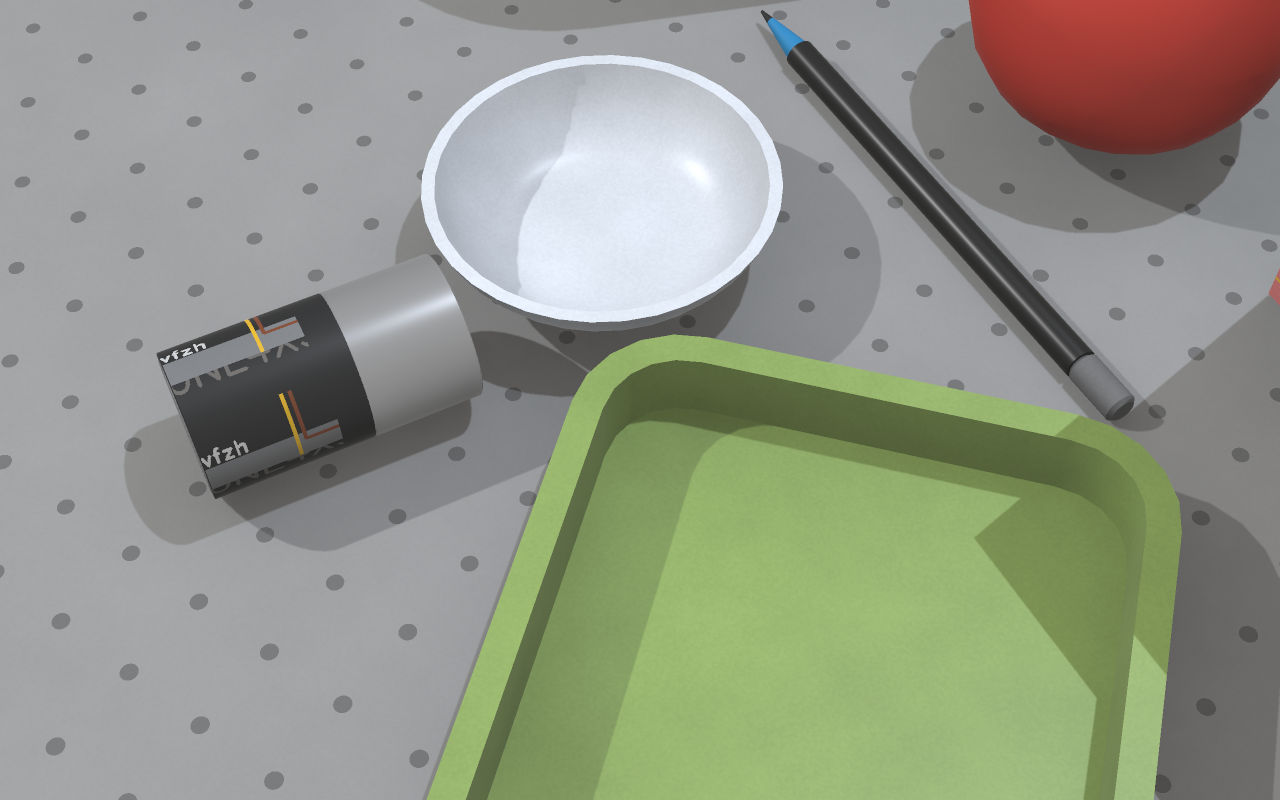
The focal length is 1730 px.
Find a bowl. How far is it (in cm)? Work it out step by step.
Pixel: (602, 191)
Edge pixels: (421, 193), (781, 193)
Apparent size = 781 − 421 = 360 px
Actual size ≈ 8.2 cm
Depth = focal length × actual size / apparent size = 1730 × 8.2 / 360 = 39.4 cm
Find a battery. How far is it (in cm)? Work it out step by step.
Pixel: (322, 374)
Edge pixels: (184, 426), (463, 316)
Apparent size = √((463 − 184)² + (426 − 316)²) = 300 px
Actual size ≈ 6.1 cm
Depth = focal length × actual size / apparent size = 1730 × 6.1 / 300 = 35.2 cm
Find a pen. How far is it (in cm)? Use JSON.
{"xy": [957, 227], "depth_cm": 40.5}
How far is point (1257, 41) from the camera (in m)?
0.38
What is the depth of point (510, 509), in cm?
36.9
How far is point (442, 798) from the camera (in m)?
0.31
